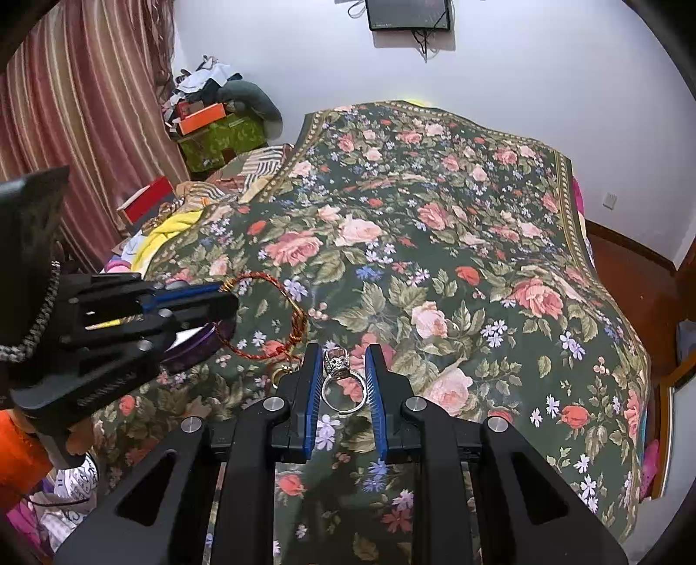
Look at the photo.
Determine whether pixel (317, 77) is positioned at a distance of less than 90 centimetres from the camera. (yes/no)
no
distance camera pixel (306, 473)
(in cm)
About 16.2 centimetres from the camera.
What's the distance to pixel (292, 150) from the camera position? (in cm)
Depth: 64.1 centimetres.
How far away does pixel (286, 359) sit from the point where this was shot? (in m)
Roughly 0.235 metres from the viewpoint.
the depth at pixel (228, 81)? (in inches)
45.7 inches from the camera.
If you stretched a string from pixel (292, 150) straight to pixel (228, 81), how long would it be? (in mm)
Estimated: 1152 millimetres.
